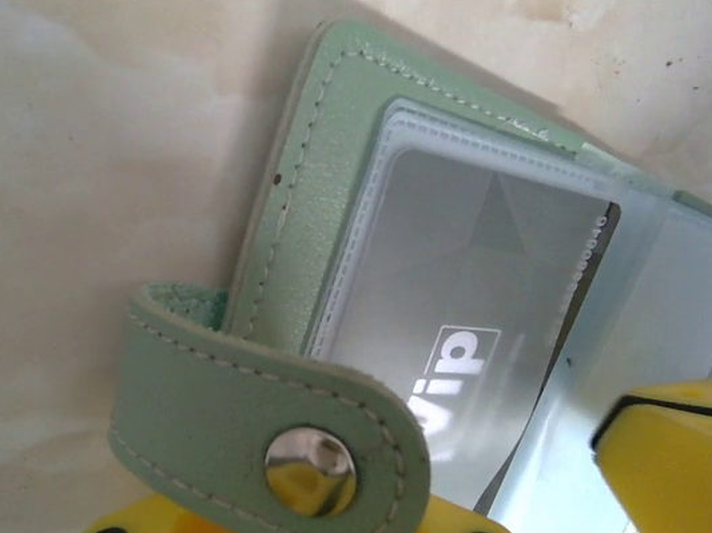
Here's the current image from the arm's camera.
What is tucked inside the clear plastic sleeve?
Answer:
A grey card
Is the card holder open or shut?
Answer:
Open
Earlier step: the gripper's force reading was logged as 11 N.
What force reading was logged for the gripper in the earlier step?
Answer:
The logged gripper force reading was 11 N.
What is the real-world size of the snap strap @ x=237, y=414 at its longest? Use a full sentence.
Answer:
The longest side of the snap strap @ x=237, y=414 is approximately 4.0 cm.
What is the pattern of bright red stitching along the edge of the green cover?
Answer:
The stitching isn't red; it's pale.
